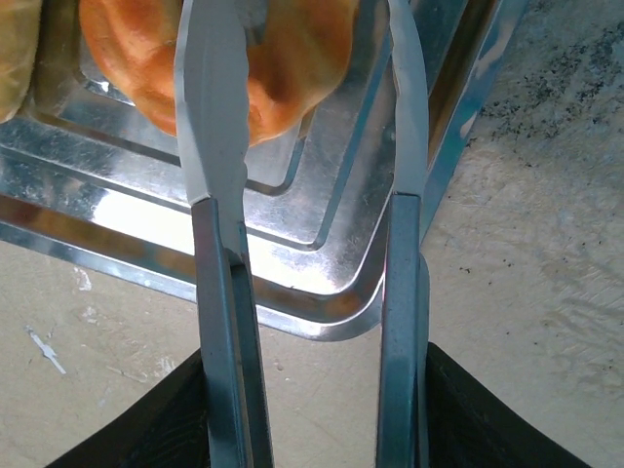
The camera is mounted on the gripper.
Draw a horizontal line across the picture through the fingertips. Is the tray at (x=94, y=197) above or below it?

Above.

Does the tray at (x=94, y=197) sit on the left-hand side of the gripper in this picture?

Yes.

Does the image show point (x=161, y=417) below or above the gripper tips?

Below.

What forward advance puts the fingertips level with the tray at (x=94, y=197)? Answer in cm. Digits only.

10.7

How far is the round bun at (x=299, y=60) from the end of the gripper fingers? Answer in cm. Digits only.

10.5

